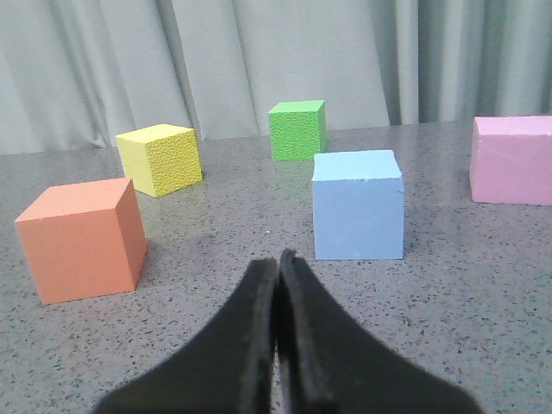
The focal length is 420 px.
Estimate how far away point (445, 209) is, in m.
0.357
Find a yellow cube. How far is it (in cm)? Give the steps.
Pixel: (161, 159)
Edges: (124, 169), (198, 150)
Span in the image = sqrt((198 - 124)^2 + (169 - 150)^2) = 76 px
Physical span ≈ 8.4 cm
Depth = focal length * physical span / span in the image = 420 * 8.4 / 76 = 46.4 cm
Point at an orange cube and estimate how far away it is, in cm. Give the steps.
Pixel: (82, 241)
Edges: (22, 249), (143, 231)
Span in the image = sqrt((143 - 22)^2 + (249 - 231)^2) = 122 px
Physical span ≈ 8.2 cm
Depth = focal length * physical span / span in the image = 420 * 8.2 / 122 = 28.2 cm
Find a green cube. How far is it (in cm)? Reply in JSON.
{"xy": [297, 129], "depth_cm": 50.1}
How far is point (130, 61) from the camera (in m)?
0.614
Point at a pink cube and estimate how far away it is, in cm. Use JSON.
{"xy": [513, 159], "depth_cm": 33.9}
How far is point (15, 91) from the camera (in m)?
0.640
